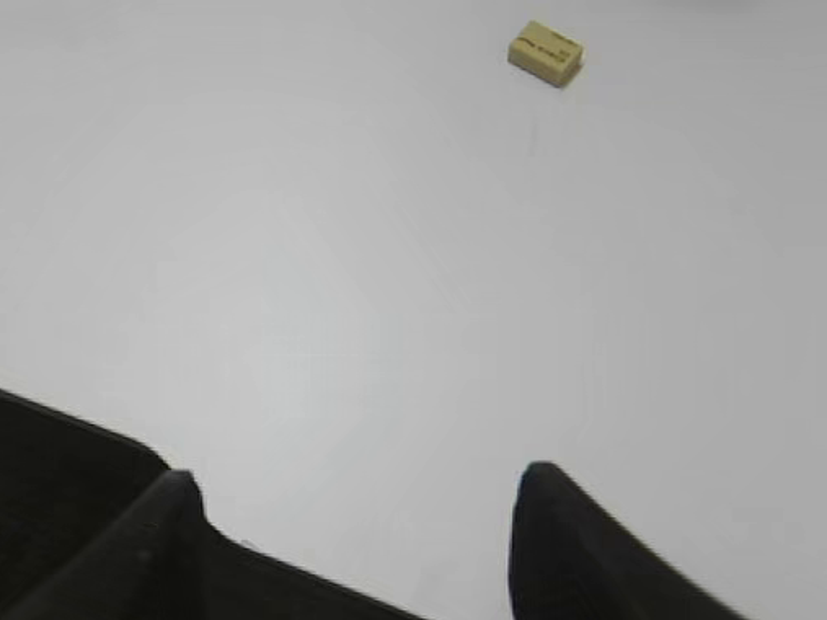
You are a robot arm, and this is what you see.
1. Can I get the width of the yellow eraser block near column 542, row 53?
2.3 cm
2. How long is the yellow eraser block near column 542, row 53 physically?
3.4 cm
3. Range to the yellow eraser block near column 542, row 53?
39.6 cm
